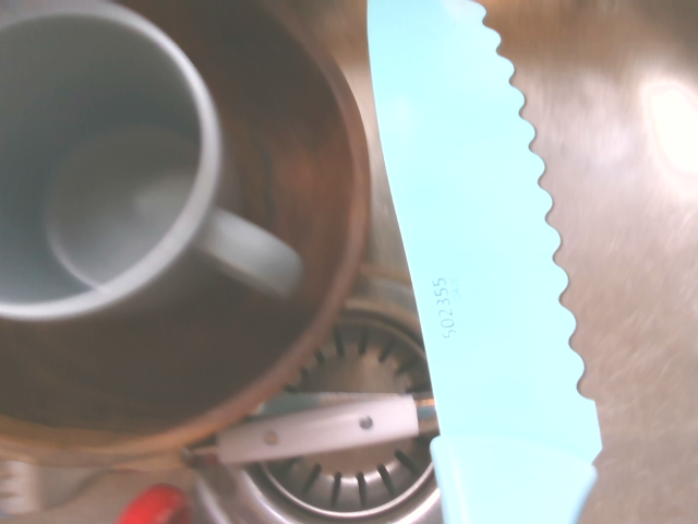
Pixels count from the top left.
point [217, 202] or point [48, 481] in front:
point [217, 202]
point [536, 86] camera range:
28 cm
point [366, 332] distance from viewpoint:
27 cm
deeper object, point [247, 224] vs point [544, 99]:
point [544, 99]
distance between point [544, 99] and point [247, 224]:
16 cm
